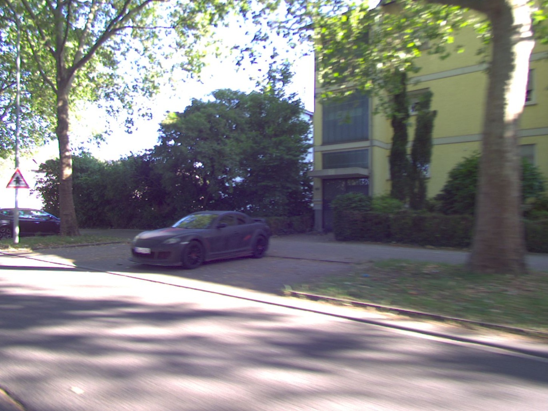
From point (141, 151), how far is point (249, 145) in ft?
26.1

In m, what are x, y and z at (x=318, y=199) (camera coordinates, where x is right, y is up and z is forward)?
(2.10, 0.26, 19.42)

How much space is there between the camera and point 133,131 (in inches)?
772

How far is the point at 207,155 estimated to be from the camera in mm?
16854

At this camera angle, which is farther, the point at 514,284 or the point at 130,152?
the point at 130,152

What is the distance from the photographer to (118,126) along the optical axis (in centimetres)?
1925

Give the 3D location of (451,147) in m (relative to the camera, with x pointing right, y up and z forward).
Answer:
(7.33, 2.35, 17.63)

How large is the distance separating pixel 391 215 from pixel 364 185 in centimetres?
454

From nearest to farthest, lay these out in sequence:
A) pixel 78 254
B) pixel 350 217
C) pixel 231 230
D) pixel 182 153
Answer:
1. pixel 231 230
2. pixel 78 254
3. pixel 350 217
4. pixel 182 153

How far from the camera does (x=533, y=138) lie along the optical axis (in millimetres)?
16119

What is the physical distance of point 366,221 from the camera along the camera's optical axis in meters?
14.2

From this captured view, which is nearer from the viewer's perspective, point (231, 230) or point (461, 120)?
point (231, 230)

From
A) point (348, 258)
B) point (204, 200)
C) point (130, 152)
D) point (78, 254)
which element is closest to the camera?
point (348, 258)

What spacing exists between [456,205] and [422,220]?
2395 mm

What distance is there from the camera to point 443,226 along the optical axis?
13.0 meters

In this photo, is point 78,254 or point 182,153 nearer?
point 78,254

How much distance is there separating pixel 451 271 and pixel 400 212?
586 cm

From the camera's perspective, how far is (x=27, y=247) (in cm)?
1271

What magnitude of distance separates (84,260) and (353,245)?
8.49 metres

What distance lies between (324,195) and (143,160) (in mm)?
10243

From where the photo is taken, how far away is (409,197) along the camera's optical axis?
14523 mm

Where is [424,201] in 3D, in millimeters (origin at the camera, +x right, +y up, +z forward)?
(5477, 160, 15444)

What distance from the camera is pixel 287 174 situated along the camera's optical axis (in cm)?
1893
